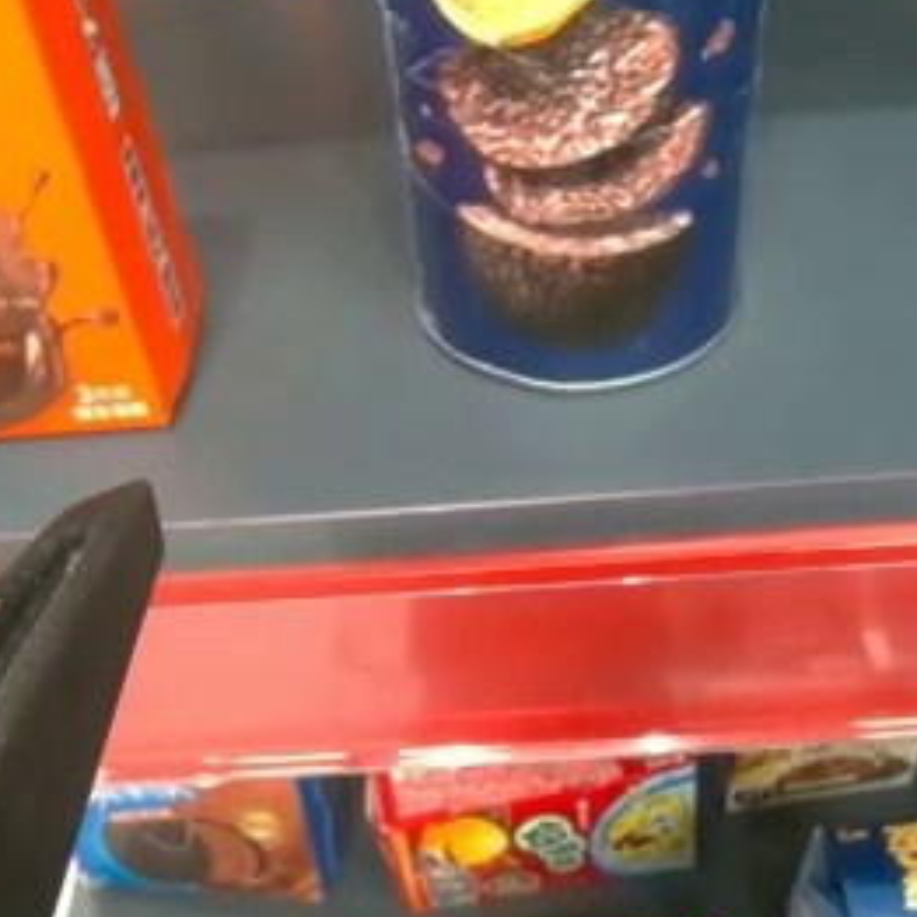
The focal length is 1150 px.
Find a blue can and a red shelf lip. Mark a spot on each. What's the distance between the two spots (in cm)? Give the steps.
Blue can: pixel (575, 57), depth ≈ 18.2 cm
Red shelf lip: pixel (810, 635), depth ≈ 21.0 cm
Offset in the image plane ≈ 10.3 cm
Depth offset = 21.0 - 18.2 = 2.8 cm
Distance = √(offset in the image plane² + depth offset²) = √(10.3² + 2.8²) = 10.7 cm
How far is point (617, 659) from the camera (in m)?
0.21
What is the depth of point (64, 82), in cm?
18.3
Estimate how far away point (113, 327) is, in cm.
21.3
